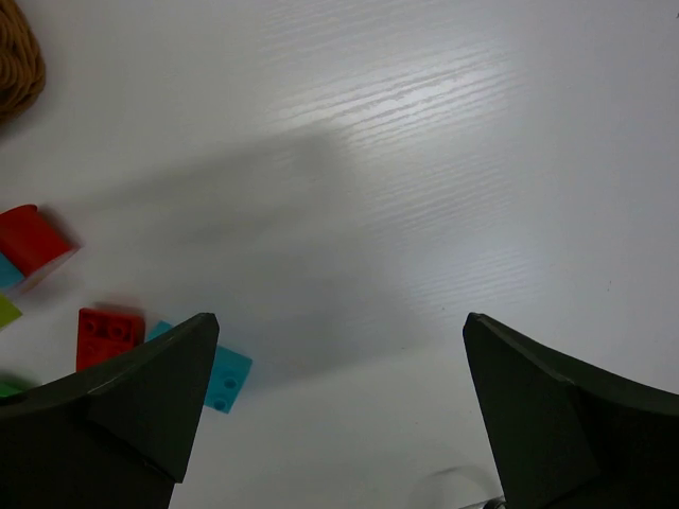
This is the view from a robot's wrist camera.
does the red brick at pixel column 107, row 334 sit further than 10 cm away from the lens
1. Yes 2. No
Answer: 1
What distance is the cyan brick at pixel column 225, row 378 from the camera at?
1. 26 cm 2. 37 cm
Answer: 1
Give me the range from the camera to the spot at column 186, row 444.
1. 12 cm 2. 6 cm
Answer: 1
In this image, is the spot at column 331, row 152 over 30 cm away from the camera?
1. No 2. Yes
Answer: 1
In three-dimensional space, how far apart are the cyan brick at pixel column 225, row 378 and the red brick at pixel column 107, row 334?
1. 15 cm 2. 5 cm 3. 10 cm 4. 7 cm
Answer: 4
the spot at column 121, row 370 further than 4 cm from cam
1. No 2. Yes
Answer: 2
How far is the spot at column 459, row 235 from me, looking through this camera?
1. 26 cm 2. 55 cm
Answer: 1
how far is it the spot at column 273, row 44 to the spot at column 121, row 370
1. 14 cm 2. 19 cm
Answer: 2
